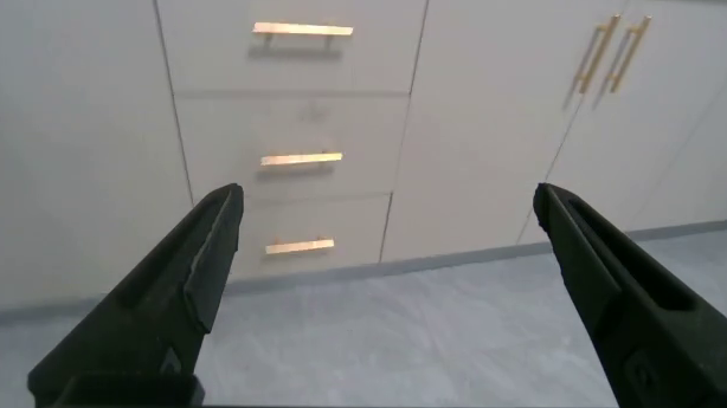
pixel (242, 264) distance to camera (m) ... 0.86
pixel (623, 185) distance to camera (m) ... 1.07
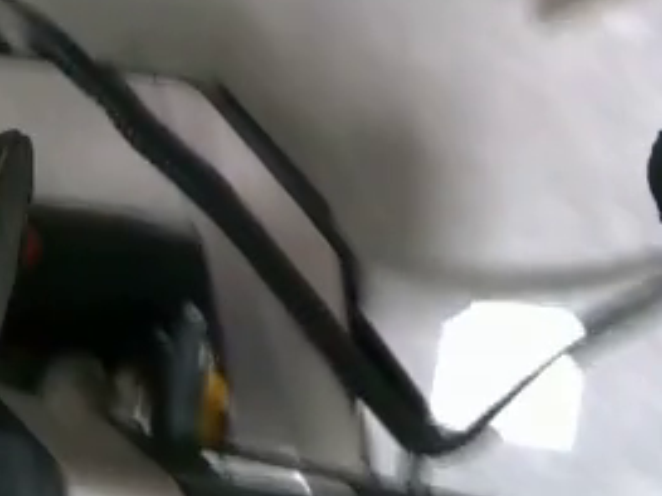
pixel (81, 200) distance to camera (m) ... 0.53
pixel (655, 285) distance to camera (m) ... 0.79
